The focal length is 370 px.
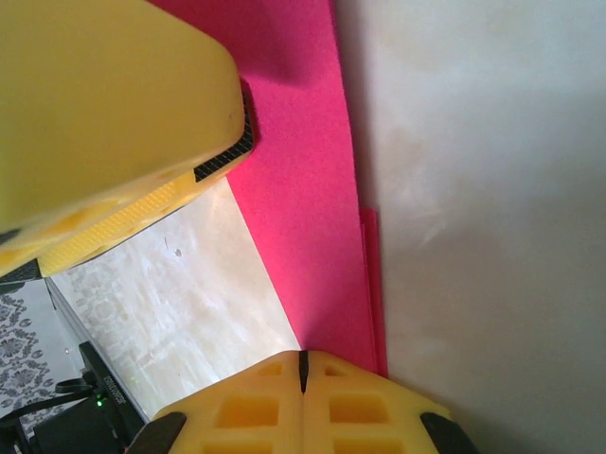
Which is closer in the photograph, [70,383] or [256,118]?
[256,118]

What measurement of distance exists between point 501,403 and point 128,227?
0.262 ft

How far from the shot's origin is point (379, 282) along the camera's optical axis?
0.234 ft

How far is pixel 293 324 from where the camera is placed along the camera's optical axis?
0.308ft

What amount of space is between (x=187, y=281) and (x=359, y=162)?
3.92 inches

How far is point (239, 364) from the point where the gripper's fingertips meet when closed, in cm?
4.6

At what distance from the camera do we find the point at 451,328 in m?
0.063

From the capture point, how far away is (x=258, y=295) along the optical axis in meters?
0.107

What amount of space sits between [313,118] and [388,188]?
1.9 centimetres

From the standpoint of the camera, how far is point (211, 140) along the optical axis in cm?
5.5

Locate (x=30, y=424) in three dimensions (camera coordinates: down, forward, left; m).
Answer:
(0.165, 0.314, 0.232)

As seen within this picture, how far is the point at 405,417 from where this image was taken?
6.1 cm

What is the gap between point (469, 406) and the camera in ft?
0.213

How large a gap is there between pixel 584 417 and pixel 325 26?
0.070 meters

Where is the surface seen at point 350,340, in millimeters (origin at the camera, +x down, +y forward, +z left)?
(23, 80, -10)

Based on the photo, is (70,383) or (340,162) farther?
(70,383)

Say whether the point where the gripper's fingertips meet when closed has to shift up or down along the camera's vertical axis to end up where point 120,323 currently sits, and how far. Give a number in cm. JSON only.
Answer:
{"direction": "down", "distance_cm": 2.9}

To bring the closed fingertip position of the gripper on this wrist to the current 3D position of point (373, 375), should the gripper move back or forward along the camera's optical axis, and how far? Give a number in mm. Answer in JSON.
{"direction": "back", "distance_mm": 17}

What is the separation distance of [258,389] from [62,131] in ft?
0.180

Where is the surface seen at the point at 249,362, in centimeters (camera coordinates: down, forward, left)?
(4.4, 12.5, 1.8)

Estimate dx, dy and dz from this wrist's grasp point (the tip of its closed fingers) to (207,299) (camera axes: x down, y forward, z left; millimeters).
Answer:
(-11, 41, 35)

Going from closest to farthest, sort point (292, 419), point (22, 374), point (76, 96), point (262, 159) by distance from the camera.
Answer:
point (76, 96)
point (292, 419)
point (262, 159)
point (22, 374)

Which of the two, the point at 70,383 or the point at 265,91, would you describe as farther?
the point at 70,383

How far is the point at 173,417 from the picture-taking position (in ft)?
0.203

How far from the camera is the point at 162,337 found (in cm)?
19.1

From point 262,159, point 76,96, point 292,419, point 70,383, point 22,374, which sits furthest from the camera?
point 22,374

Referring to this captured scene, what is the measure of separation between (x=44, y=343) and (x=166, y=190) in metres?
0.652
